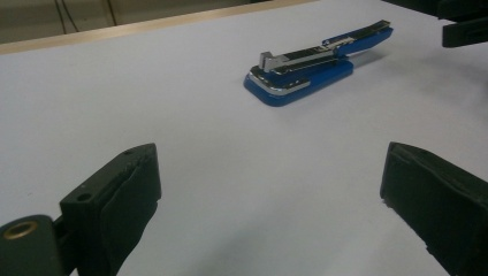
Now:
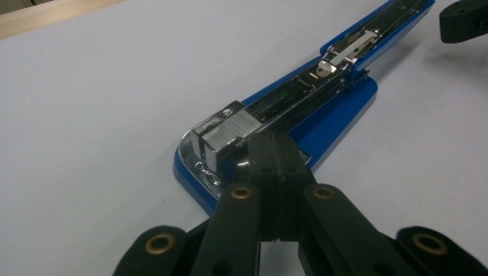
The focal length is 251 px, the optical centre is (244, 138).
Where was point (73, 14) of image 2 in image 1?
[178, 23]
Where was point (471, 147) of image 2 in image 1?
[399, 97]
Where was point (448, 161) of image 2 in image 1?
[384, 100]
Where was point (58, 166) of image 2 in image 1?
[188, 76]
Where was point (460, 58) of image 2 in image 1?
[411, 64]
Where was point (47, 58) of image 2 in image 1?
[175, 38]
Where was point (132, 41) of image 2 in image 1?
[219, 36]
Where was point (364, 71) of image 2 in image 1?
[345, 56]
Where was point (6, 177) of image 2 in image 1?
[166, 77]
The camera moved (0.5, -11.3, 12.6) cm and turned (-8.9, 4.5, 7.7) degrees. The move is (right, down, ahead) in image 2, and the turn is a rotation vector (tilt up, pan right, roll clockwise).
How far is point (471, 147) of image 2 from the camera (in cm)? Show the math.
Same point in image 1: (399, 97)
Lens distortion: small
Without the rotation = (399, 97) rotated by (8.9, -4.5, -7.7) degrees = (370, 39)
Disparity in y = 39 − 147 = -108 px
Pixels from centre = 39 − 138 = -99 px
Depth = (focal length × move down − pixels from centre × move ahead) ÷ disparity = (251 × (-11.3) − (-99) × 12.6) ÷ (-108) = (-2836.3 − (-1247.4)) ÷ (-108) = -1588.9 ÷ (-108) = 14.7 cm
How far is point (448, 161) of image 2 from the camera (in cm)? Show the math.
Same point in image 1: (384, 100)
Lens distortion: small
Without the rotation = (384, 100) rotated by (8.9, -4.5, -7.7) degrees = (355, 44)
Disparity in y = 44 − 161 = -117 px
Pixels from centre = 44 − 138 = -94 px
Depth = (focal length × move down − pixels from centre × move ahead) ÷ disparity = (251 × (-11.3) − (-94) × 12.6) ÷ (-117) = (-2836.3 − (-1184.4)) ÷ (-117) = -1651.9 ÷ (-117) = 14.1 cm
